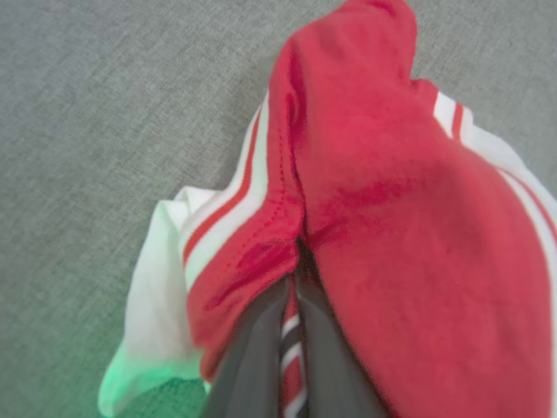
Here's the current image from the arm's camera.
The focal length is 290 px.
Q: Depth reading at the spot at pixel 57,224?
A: 9.8 cm
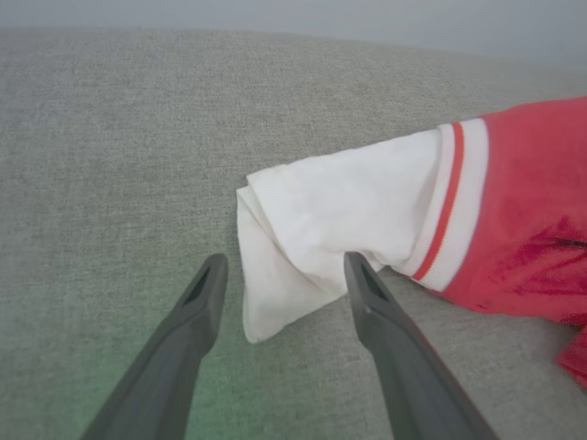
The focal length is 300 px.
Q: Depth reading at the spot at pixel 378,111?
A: 21.1 cm
